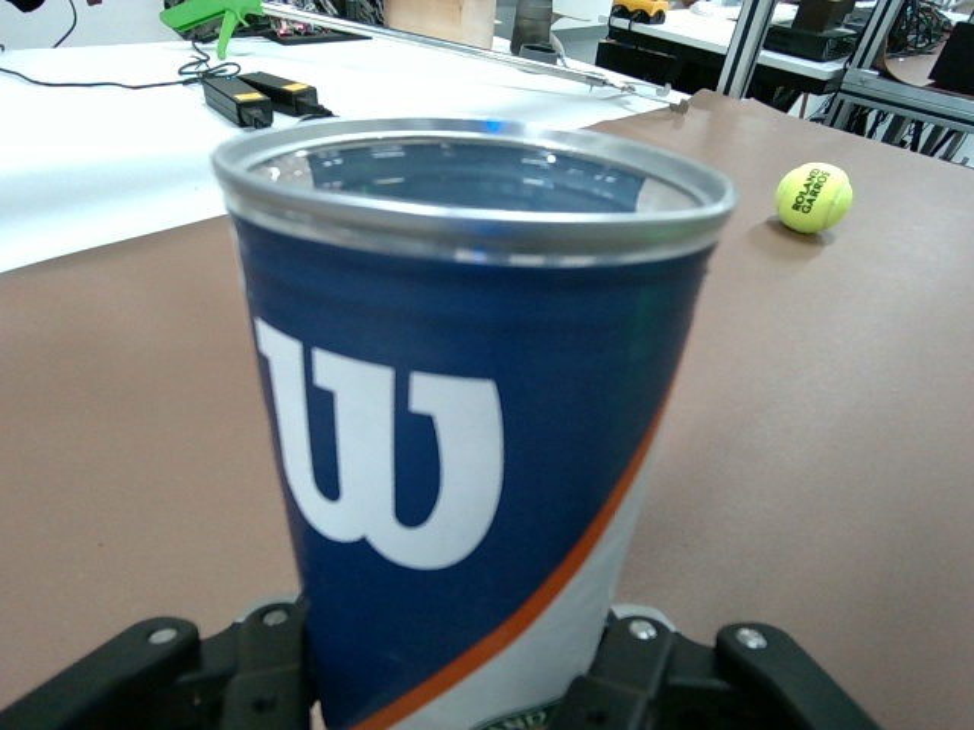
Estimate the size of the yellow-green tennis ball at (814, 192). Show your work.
Physical size ≈ 6.9 cm
Edge pixels: (814, 163), (814, 231)
Size in pixels = 231 - 163 = 68 px
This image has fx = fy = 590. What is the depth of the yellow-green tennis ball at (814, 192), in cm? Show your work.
Distance from the camera = focal length × physical size / size in pixels = 590 × 6.9 / 68 = 59.9 cm
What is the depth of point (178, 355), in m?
0.358
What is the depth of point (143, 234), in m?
0.464
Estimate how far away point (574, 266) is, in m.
0.070
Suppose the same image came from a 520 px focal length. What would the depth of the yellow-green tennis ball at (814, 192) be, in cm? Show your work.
Distance from the camera = focal length × physical size / size in pixels = 520 × 6.9 / 68 = 52.8 cm
